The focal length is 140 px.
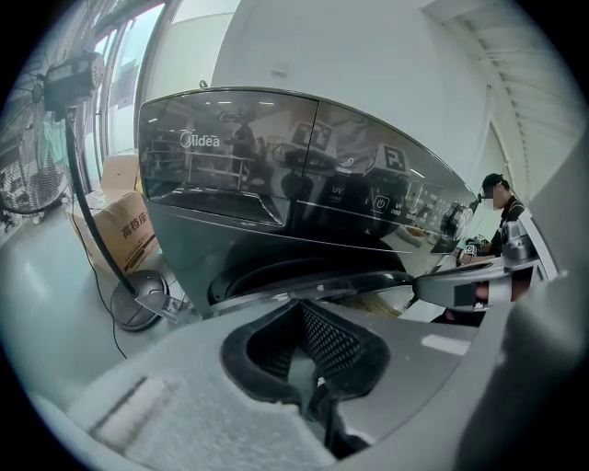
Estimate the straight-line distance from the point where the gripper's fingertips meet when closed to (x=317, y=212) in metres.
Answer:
0.081

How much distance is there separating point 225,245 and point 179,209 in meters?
0.073

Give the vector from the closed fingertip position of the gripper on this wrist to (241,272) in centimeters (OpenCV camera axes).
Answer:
(-9.0, 0.7, 8.7)

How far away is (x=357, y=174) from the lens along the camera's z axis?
118mm

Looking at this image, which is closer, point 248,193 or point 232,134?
point 232,134

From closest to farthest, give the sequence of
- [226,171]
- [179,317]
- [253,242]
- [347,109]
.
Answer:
[347,109] → [226,171] → [253,242] → [179,317]

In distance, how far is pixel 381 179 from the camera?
121 millimetres

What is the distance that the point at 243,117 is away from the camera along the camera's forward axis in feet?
0.299

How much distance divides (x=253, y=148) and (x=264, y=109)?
33mm

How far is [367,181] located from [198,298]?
377mm

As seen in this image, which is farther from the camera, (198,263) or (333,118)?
(198,263)

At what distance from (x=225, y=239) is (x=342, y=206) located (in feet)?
0.465

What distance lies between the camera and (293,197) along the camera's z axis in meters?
0.131

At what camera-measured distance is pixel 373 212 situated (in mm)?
141

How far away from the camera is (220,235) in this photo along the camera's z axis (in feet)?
0.517

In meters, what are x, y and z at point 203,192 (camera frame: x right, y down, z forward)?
(-0.096, -0.042, 0.127)

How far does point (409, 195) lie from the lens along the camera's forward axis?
0.130 meters

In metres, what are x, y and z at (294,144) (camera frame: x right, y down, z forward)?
(-0.002, -0.073, 0.105)

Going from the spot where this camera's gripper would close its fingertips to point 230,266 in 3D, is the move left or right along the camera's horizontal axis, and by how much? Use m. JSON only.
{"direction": "left", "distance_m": 0.104}

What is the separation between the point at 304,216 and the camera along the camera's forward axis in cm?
14.3

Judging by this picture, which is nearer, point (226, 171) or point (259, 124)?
point (259, 124)

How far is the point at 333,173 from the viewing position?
118 millimetres

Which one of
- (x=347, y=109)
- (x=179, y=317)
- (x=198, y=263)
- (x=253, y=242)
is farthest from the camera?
(x=179, y=317)

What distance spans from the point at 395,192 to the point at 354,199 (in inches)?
1.90

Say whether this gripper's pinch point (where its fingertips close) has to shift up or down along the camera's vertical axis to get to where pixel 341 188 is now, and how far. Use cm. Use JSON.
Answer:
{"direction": "up", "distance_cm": 9.6}

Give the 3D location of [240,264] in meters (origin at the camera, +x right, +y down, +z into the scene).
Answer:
(-0.078, 0.045, 0.186)

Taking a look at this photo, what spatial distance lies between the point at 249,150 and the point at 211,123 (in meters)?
0.044
